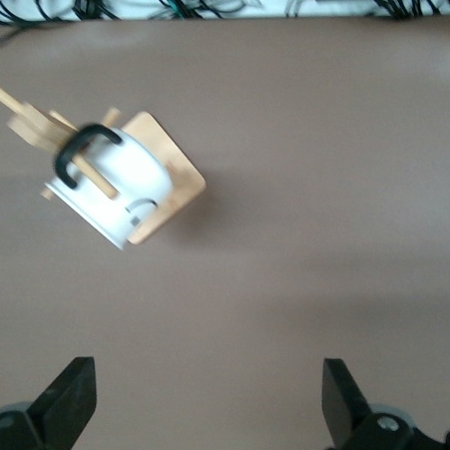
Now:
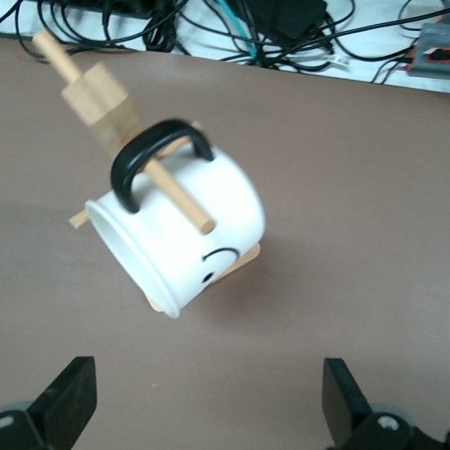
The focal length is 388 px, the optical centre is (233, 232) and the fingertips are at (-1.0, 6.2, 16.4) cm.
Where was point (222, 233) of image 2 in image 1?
[136, 191]
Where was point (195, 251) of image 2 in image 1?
[118, 208]
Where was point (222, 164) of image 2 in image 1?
[129, 145]
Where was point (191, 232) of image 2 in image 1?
[107, 199]
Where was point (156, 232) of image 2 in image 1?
[91, 199]
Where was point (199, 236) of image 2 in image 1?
[112, 201]
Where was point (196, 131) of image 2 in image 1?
[102, 130]
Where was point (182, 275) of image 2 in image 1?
[115, 224]
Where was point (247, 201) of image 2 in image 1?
[151, 166]
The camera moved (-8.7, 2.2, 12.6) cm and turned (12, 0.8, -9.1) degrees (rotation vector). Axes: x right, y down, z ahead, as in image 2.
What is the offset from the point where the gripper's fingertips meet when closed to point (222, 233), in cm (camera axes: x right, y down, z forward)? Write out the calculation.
In image 1: (136, 191)
Lens distortion: small
Without the rotation = (136, 191) rotated by (-12, -0.8, 9.1) degrees = (132, 257)
Shift in x = 132 - 222 = -90 px
Pixels from centre = 132 - 233 = -101 px
Depth = (focal length * move right - pixels from centre * move ahead) / shift = (388 * (-8.7) - (-101) * 12.6) / (-90) = (-3375.6 - (-1272.6)) / (-90) = -2103 / (-90) = 23.4 cm
Right of the camera = (x - centre x) * depth / focal length = (222 - 233) * 23.4 / 388 = -0.7 cm
Down from the camera = (y - centre y) * depth / focal length = (233 - 232) * 23.4 / 388 = 0.1 cm
From the fingertips = (right, down, depth) - fingertips = (-0.7, 0.1, 23.4) - (-1.0, 6.2, 16.4) = (0.3, -6.1, 7.0) cm
Between the fingers? no
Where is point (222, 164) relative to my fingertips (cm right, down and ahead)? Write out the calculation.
In image 1: (129, 145)
Lens distortion: small
Without the rotation = (129, 145) rotated by (-12, -0.8, 9.1) degrees = (135, 212)
Shift in x = 135 - 222 = -87 px
Pixels from centre = 135 - 233 = -98 px
Depth = (focal length * move right - pixels from centre * move ahead) / shift = (388 * (-8.7) - (-98) * 12.6) / (-87) = (-3375.6 - (-1234.8)) / (-87) = -2140.8 / (-87) = 24.6 cm
Right of the camera = (x - centre x) * depth / focal length = (222 - 233) * 24.6 / 388 = -0.7 cm
Down from the camera = (y - centre y) * depth / focal length = (164 - 232) * 24.6 / 388 = -4.3 cm
From the fingertips = (right, down, depth) - fingertips = (-0.7, -4.3, 24.6) - (-1.0, 6.2, 16.4) = (0.3, -10.5, 8.2) cm
Between the fingers? no
